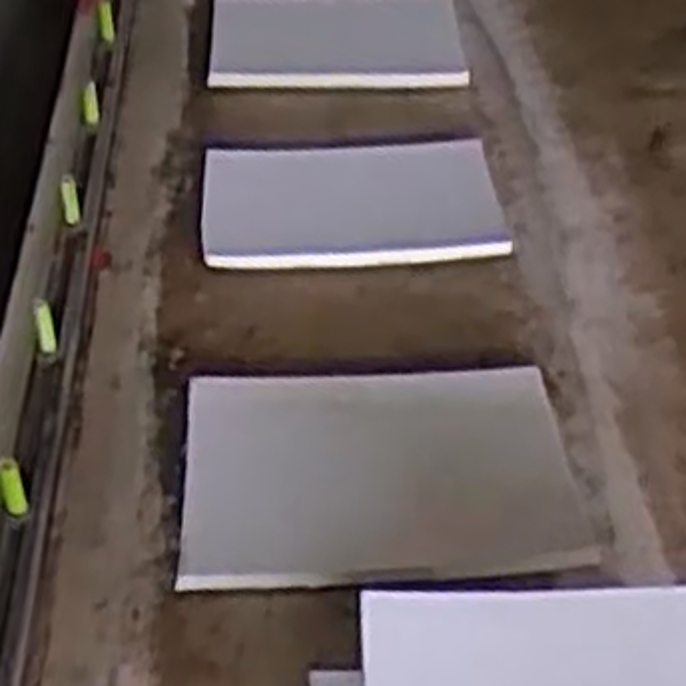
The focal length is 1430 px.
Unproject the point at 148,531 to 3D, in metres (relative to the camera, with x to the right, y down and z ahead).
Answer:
(-0.130, 0.126, 0.948)

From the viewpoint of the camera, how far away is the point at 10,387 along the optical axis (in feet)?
3.385

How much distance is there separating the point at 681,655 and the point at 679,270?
1.735 ft

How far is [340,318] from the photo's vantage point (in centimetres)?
112.7

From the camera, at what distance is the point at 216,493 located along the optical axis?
0.966 metres

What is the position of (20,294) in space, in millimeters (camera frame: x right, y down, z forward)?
(-249, -36, 1122)

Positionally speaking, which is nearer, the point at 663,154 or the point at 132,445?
the point at 132,445

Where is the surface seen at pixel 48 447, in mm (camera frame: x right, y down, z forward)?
(-206, 74, 1007)

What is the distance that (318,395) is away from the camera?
1.027 meters

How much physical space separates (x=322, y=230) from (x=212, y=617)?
15.69 inches

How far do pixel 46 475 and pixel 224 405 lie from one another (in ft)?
0.436

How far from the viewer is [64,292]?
3.695ft

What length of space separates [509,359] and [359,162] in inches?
10.68

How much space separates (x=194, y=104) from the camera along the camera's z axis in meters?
1.385

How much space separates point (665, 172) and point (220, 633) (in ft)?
2.131

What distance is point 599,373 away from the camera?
105.4 centimetres

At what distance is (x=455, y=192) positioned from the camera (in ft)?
3.969

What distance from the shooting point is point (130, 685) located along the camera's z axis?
844 mm

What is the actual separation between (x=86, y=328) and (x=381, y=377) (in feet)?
0.793
